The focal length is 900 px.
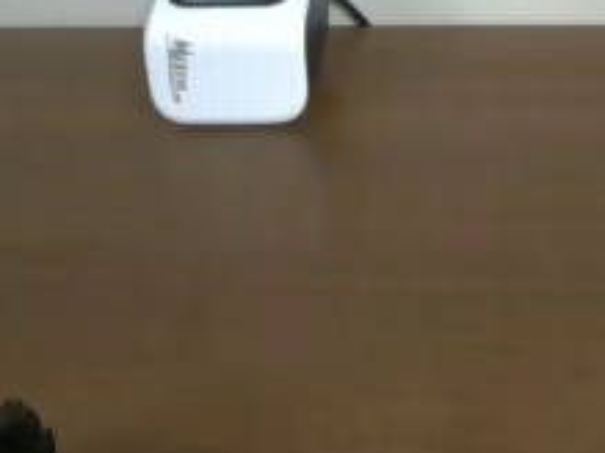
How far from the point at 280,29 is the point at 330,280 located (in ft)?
0.521

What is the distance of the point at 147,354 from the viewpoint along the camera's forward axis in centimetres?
37.6

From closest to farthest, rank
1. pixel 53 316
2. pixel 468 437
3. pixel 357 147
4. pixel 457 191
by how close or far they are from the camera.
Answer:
pixel 468 437
pixel 53 316
pixel 457 191
pixel 357 147

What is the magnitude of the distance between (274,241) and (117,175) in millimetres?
111

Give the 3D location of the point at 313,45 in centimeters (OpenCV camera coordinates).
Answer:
(0.7, -10.5, 52.3)

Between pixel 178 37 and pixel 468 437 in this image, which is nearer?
pixel 468 437

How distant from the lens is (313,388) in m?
0.347

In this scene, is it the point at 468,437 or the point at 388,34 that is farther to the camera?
the point at 388,34

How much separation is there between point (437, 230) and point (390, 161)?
69mm

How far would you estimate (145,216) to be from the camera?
1.502 feet

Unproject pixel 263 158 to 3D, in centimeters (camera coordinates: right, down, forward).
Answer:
(-1.9, -3.7, 48.9)

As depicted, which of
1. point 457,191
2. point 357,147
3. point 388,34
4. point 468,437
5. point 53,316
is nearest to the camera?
point 468,437

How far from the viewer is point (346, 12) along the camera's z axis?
626mm

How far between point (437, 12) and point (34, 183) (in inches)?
11.18

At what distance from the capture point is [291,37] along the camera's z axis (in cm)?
48.7

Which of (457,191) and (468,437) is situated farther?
(457,191)

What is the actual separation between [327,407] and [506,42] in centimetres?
32.6

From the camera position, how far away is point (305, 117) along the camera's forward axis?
0.522 m

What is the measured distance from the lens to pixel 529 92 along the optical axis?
517 millimetres

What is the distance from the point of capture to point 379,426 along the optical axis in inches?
12.87

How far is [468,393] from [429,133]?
0.194m

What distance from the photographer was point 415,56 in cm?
57.4

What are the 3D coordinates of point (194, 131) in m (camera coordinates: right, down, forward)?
(-0.058, -0.055, 0.525)
